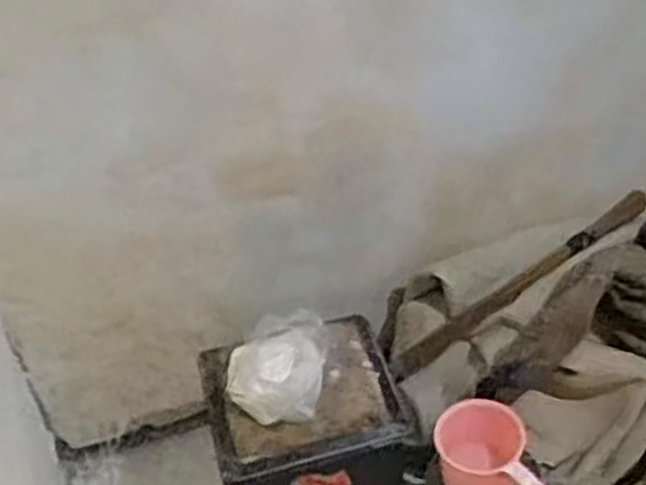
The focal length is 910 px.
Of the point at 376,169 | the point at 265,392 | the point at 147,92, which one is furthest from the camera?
the point at 376,169

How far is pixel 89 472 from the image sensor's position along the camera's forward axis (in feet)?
5.74

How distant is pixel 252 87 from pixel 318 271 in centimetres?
40.2

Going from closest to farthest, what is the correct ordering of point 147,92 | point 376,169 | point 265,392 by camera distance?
point 265,392, point 147,92, point 376,169

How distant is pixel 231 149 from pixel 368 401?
49.2cm

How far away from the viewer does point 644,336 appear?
1534mm

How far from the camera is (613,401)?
5.052ft

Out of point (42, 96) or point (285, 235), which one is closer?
point (42, 96)

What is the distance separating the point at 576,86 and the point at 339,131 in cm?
43.5

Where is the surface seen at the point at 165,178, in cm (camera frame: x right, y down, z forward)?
(-26.2, -10.7, 156.5)

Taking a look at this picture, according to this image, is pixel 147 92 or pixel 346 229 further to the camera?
pixel 346 229

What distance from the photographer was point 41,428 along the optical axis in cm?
166.7

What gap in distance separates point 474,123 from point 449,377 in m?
0.47

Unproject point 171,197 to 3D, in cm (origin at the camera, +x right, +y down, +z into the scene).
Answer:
(-25.6, -7.5, 158.4)

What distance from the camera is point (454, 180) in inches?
68.57

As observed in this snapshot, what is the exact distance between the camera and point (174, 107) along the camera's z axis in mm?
1497

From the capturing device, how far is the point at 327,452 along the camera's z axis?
136.5cm

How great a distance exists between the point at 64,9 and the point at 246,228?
0.49 m

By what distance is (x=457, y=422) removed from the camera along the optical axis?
4.602 feet

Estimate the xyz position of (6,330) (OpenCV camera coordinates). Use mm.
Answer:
(-533, 150, 1591)

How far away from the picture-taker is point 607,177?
183.9 centimetres

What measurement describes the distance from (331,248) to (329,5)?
479 millimetres
